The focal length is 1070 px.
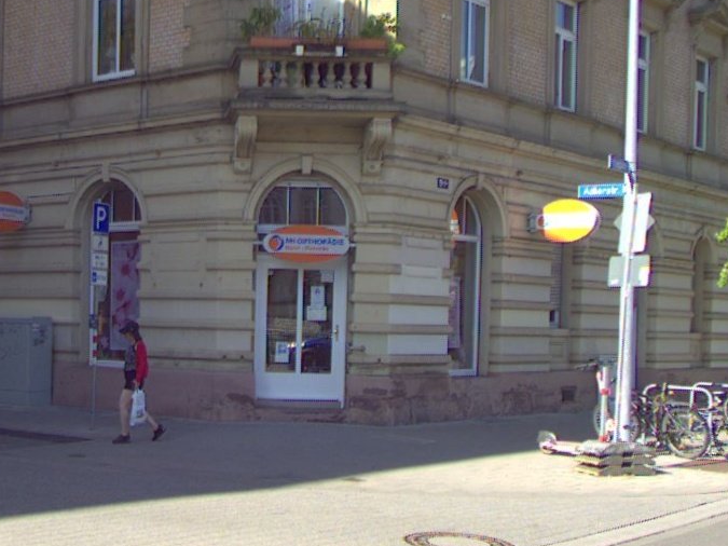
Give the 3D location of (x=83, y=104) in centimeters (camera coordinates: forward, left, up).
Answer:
(1766, 469, 276)

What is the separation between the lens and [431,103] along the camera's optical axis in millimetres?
17594

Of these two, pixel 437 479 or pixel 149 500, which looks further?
pixel 437 479

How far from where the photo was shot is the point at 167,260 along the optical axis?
16652 millimetres

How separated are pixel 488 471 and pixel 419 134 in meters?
6.55

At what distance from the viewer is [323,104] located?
1563 centimetres

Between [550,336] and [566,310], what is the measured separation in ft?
4.54

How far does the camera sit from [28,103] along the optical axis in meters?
18.4

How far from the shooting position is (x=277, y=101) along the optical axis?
15.5m

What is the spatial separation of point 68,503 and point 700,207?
1914 cm

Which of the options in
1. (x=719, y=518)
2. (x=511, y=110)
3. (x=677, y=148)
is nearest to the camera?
(x=719, y=518)

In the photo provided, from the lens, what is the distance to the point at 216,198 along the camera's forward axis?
1625 centimetres

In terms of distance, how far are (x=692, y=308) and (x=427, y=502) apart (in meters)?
16.3

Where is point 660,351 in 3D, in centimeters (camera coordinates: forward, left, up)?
(2378, -588, -158)

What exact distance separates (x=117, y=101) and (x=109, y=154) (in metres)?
0.84

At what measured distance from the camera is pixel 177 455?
1226cm

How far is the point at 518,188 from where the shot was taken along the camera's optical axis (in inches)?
764

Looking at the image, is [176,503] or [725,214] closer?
[176,503]

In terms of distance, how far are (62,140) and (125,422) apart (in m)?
6.26

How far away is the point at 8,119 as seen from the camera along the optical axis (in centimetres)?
1860

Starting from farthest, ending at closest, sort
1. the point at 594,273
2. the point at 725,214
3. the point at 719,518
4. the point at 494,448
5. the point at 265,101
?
the point at 725,214
the point at 594,273
the point at 265,101
the point at 494,448
the point at 719,518

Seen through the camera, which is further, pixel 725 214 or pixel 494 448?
pixel 725 214

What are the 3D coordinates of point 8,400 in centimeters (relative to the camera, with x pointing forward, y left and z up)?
(1741, 599, -209)
